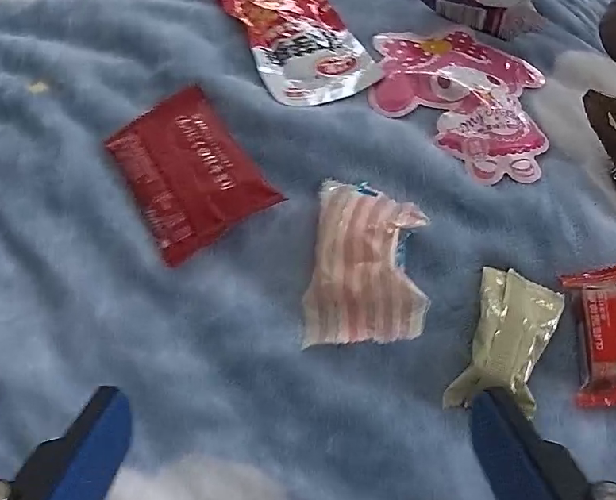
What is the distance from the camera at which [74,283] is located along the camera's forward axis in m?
0.189

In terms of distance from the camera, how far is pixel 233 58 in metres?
0.249

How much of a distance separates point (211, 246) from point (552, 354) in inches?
5.79

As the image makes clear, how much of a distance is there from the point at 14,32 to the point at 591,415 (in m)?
0.408

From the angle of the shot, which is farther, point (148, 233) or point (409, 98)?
point (409, 98)

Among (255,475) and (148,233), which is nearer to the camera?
(255,475)

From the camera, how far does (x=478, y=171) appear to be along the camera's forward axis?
0.702 feet

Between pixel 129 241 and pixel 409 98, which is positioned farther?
pixel 409 98

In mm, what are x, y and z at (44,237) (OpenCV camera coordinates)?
(-120, -6, 199)

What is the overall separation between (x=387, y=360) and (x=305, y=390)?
0.108ft

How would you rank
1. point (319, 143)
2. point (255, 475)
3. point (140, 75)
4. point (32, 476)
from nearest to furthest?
1. point (32, 476)
2. point (255, 475)
3. point (319, 143)
4. point (140, 75)

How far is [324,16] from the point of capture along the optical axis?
26.9 centimetres

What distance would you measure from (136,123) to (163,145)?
0.027 metres

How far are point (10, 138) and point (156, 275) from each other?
131 millimetres

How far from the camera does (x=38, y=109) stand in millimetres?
237

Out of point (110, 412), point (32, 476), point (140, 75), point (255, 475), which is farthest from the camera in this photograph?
point (140, 75)

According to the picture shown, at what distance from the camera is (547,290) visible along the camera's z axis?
18.8 cm

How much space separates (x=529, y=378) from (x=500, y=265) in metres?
0.049

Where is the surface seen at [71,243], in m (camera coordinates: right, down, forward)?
(-0.104, -0.003, 0.198)

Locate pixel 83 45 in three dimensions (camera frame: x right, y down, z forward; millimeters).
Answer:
(-138, -128, 262)

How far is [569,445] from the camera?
0.522 feet

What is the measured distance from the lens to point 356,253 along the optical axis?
184mm

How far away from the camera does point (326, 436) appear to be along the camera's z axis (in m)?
0.165
